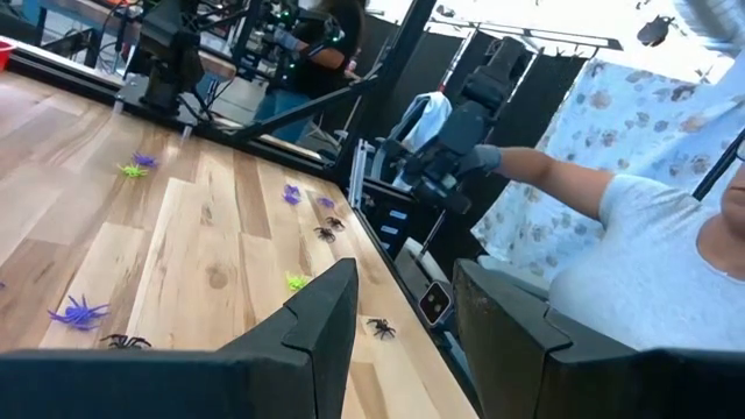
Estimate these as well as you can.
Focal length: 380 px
Are the gripper's fingertips right or left of the purple spider at (82, 314) from this viewpoint?
Answer:
right
With the black spider at (384, 329) as reference, answer right or left: where is the purple spider at (82, 314) in the image?
Answer:
left
To reach where the black spider at (384, 329) sits, must the purple spider at (82, 314) move closer to the camera or farther from the camera?
Answer:
farther
Which vertical direction in the image takes the gripper away from the black spider at (384, 329), down or up?
Answer:
up
